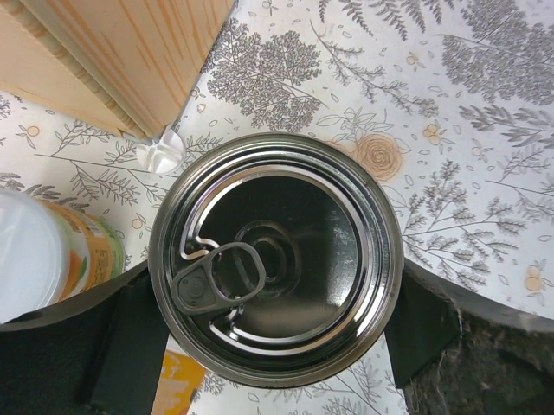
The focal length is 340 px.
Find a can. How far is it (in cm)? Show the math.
Position in the image: (283, 194)
Endpoints: (149, 260), (402, 260)
Size in the image = 402 - 149 = 253 px
Real size ≈ 8.4 cm
Distance from the camera = focal length · real size / size in the image = 340 · 8.4 / 253 = 11.3 cm
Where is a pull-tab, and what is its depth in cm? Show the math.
Position in the image: (228, 277)
Endpoints: (174, 303), (261, 260)
Size in the image = √((261 - 174)² + (303 - 260)²) = 97 px
Real size ≈ 3.0 cm
Distance from the camera = focal length · real size / size in the image = 340 · 3.0 / 97 = 10.5 cm
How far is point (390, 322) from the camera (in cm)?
12.3
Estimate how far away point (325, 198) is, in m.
0.115
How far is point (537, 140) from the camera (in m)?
0.284
